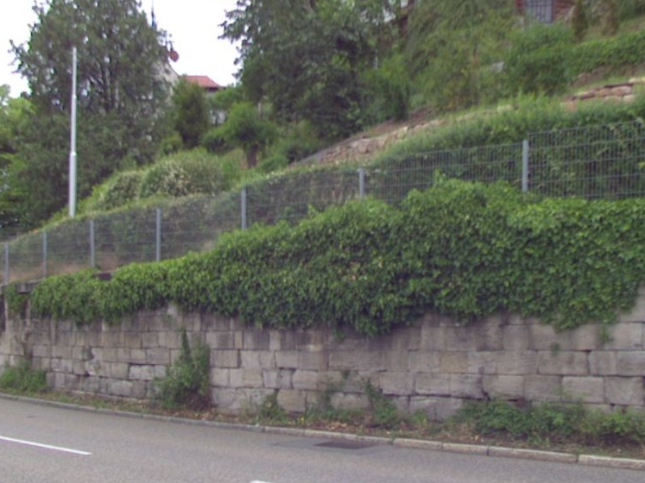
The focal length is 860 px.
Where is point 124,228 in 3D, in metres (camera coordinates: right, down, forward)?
(-4.08, -0.24, 17.61)

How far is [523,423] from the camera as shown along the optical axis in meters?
10.5

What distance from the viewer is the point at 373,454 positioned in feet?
35.2

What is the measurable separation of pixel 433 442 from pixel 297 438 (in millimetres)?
2280

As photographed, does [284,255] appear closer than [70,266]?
Yes

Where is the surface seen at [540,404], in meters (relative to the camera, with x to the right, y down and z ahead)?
(2.60, 1.91, 10.36)

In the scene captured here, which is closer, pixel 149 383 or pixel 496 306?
pixel 496 306

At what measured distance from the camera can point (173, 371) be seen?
1454 centimetres

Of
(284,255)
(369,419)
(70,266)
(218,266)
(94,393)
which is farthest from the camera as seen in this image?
(70,266)

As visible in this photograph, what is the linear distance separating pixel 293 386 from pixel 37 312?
28.0 feet

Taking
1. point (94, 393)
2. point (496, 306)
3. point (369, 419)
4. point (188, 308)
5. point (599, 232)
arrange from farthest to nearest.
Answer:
1. point (94, 393)
2. point (188, 308)
3. point (369, 419)
4. point (496, 306)
5. point (599, 232)

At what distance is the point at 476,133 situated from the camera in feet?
38.6

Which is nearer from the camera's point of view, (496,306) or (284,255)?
(496,306)

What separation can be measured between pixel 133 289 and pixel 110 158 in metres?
16.4

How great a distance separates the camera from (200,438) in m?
12.6

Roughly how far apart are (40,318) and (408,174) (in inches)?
428

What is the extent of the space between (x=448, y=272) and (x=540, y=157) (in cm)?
186

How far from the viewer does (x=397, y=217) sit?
11449mm

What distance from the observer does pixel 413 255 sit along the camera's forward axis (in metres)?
11.2

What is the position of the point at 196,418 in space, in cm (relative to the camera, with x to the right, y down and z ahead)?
(-213, 290, 1423)

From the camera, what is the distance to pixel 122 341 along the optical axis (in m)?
16.5

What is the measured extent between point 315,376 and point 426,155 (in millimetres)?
3522

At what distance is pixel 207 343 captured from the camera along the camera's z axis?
14.6 meters
